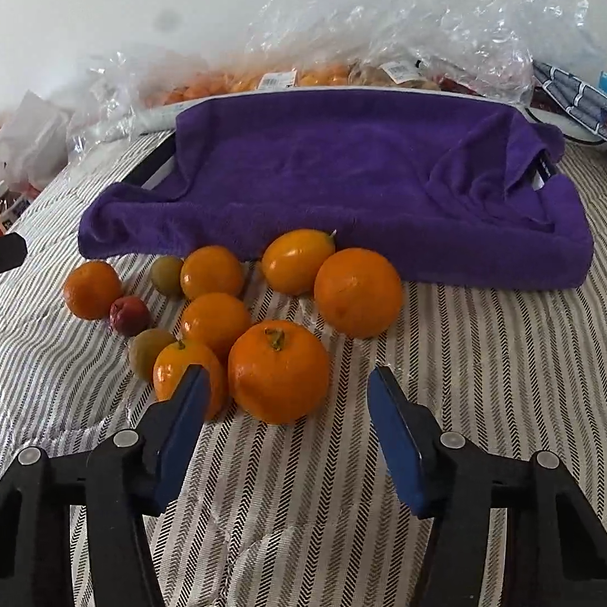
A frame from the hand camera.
Query: What would you say the width of the large orange at (356, 284) is (centimeters)? Tell me briefly.
Result: Something like 4.0 centimetres.
Query: Ranking the large orange at (356, 284) and the towel at (421, 179) by distance from the camera, which comes out farther? Answer in a sentence.
Result: I'd go with the towel.
Query: Estimate the real-world distance between the large orange at (356, 284) and the towel at (421, 179). Use centimeters. Tell me briefly.
Result: Roughly 13.3 centimetres in a straight line.
